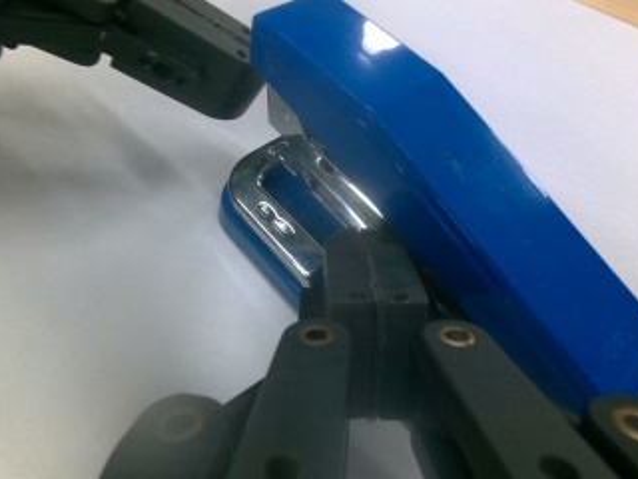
What is the Euclidean distance between the chrome staple rail near (298,210) and the blue lid near (455,188) (cm)? Use a full sentence.
The blue lid near (455,188) lies at a distance from the chrome staple rail near (298,210) of about 4.9 cm.

What distance is the blue lid near (455,188) from the camera at (cm)? Use a full sentence.
The blue lid near (455,188) sits 8.3 cm from the camera.

What distance separates the chrome staple rail near (298,210) from the camera (cm)? Use a full sentence.
From where the picture was taken, the chrome staple rail near (298,210) is about 11.9 cm away.

How far from the camera would you say pixel (12,210) is (cm)? Use a full sentence.
From the look of it, pixel (12,210) is 14.0 cm from the camera.

From this vantage point, how far off is pixel (451,46) (cm)? Use a full sentence.
Along the camera's viewing axis, pixel (451,46) is 20.0 cm out.

How far is pixel (451,46) away from pixel (489,100) (cm)? Use a full sentence.
The distance from pixel (451,46) to pixel (489,100) is 4.0 cm.

Looking at this photo, would you say pixel (4,228) is nearer to the camera than pixel (489,100)?
yep

